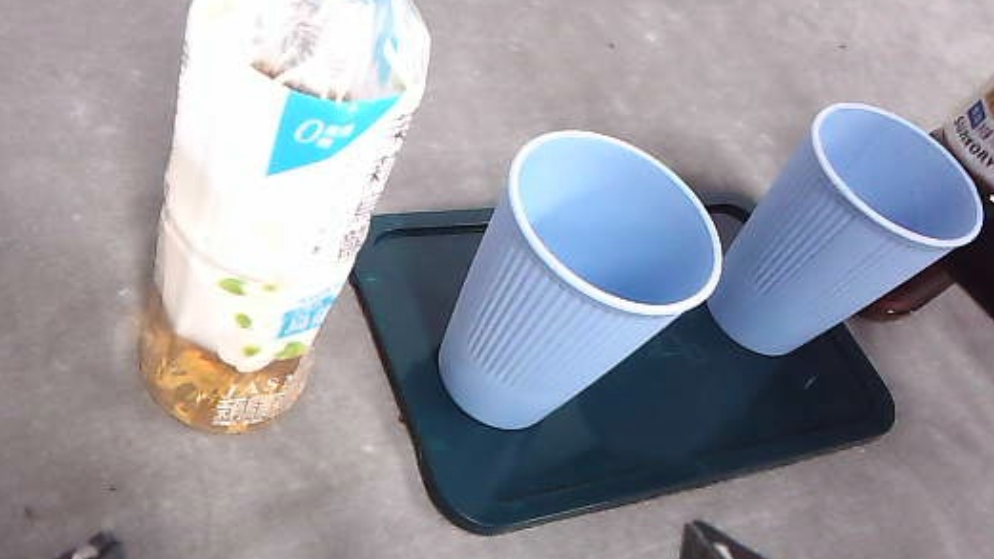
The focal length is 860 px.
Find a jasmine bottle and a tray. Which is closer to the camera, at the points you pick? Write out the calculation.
Jasmine bottle: pixel (287, 172), depth ≈ 22.0 cm
Tray: pixel (640, 439), depth ≈ 39.0 cm
Depths: 22.0 < 39.0
Closer: jasmine bottle
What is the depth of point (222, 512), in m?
0.320
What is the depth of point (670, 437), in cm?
39.6
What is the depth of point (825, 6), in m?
0.676
